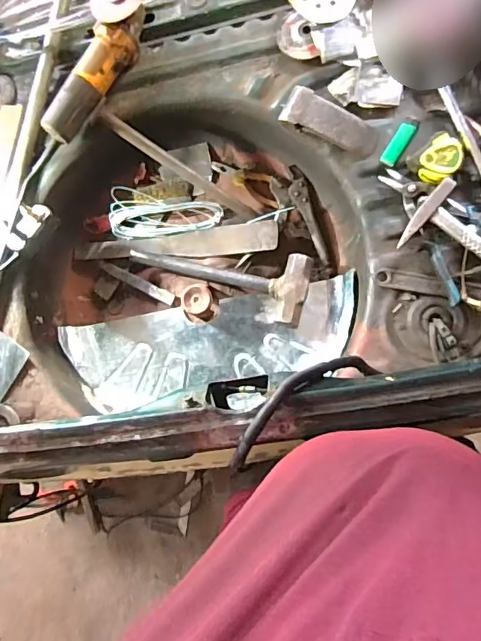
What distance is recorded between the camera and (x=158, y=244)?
0.97 m

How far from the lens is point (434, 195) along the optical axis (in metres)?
0.72

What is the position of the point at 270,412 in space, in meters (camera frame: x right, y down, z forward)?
(0.032, 0.101, 0.533)

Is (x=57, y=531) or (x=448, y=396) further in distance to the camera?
(x=57, y=531)

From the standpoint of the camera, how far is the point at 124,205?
0.98 metres

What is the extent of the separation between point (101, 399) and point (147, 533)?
854 millimetres

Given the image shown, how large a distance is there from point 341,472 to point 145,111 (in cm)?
73.7

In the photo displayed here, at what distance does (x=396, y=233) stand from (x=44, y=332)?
66.7cm

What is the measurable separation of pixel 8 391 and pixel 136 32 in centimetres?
67.1

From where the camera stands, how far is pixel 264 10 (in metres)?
0.86

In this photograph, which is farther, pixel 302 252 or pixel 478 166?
pixel 302 252

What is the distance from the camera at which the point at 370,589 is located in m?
0.26

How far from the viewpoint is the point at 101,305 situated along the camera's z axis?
1.04m

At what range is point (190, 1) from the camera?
86.9 centimetres

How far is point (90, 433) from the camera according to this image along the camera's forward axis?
1.897 ft

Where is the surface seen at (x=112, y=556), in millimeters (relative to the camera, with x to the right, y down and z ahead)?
(-429, 788, 1631)

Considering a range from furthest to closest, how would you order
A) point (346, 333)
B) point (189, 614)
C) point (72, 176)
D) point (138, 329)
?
point (72, 176), point (138, 329), point (346, 333), point (189, 614)

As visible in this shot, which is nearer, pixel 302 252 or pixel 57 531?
pixel 302 252

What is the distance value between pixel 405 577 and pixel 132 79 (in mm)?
882

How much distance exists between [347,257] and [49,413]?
60.9 centimetres

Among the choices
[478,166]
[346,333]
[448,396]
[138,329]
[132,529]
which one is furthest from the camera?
[132,529]

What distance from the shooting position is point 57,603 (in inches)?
65.86

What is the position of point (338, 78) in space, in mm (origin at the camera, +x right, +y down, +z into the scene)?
(161, -396, 797)
